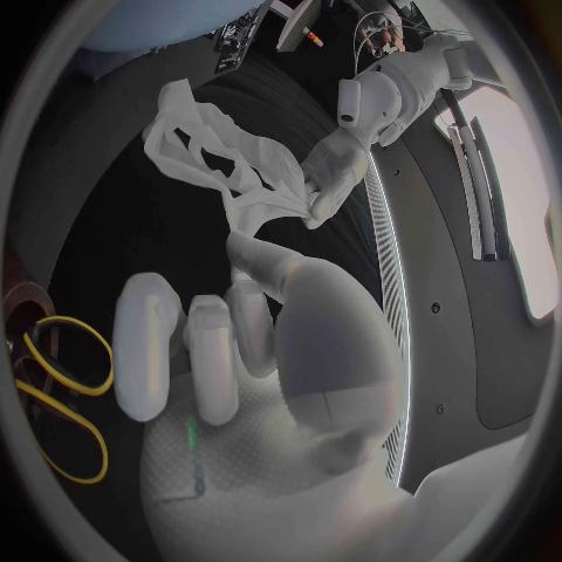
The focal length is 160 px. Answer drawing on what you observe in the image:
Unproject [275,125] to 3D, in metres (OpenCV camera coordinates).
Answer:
(-0.005, -0.805, 0.834)

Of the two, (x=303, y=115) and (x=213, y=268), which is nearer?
(x=213, y=268)

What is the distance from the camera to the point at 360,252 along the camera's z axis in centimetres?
116.2

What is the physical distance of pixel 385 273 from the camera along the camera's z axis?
130.3 centimetres

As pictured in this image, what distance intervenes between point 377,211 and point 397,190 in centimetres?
30.3

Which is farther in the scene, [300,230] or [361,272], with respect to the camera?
[361,272]

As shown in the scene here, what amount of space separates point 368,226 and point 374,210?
1.008ft

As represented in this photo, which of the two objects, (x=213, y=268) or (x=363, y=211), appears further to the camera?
(x=363, y=211)

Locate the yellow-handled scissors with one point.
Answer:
(53, 399)

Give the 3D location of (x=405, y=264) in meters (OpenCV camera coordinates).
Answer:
(1.170, -0.121, 1.141)

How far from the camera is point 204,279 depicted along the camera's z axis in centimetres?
47.6

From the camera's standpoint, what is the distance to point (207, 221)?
507 millimetres

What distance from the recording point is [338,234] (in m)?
1.003

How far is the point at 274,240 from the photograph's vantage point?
2.214ft

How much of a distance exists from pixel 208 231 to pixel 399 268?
1.527 m

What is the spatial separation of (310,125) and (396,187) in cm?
105.6

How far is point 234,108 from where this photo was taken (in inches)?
26.19

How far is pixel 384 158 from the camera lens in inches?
57.87
